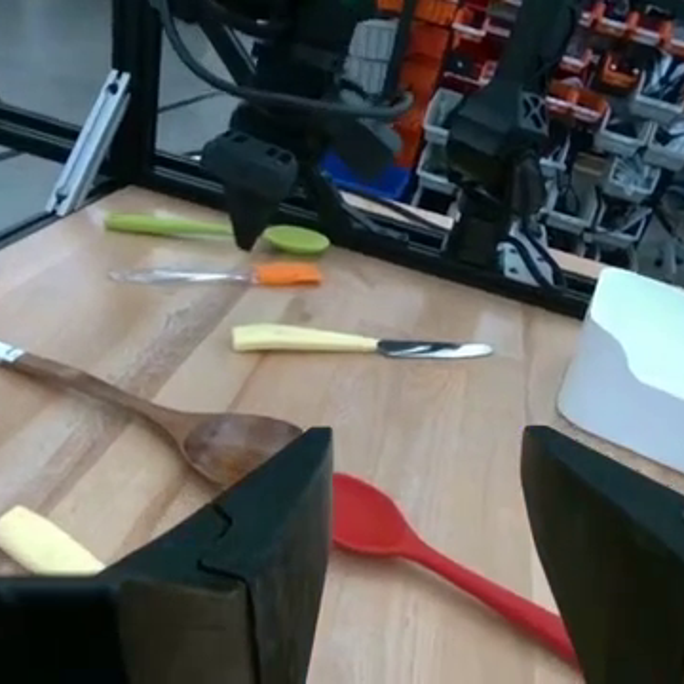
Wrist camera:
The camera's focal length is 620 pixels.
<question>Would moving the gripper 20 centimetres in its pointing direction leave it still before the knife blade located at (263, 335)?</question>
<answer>yes</answer>
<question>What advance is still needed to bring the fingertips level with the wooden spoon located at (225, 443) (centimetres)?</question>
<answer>roughly 19.5 centimetres</answer>
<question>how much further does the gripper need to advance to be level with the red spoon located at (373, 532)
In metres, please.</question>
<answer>roughly 0.159 metres</answer>
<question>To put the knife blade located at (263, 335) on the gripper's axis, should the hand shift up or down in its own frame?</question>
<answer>down</answer>
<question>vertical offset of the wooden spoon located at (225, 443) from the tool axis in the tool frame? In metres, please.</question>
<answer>down 0.110 metres</answer>
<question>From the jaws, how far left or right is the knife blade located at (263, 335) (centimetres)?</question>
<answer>left 8.5 centimetres</answer>
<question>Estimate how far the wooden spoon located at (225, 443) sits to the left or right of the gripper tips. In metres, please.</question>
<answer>left 0.088 metres</answer>
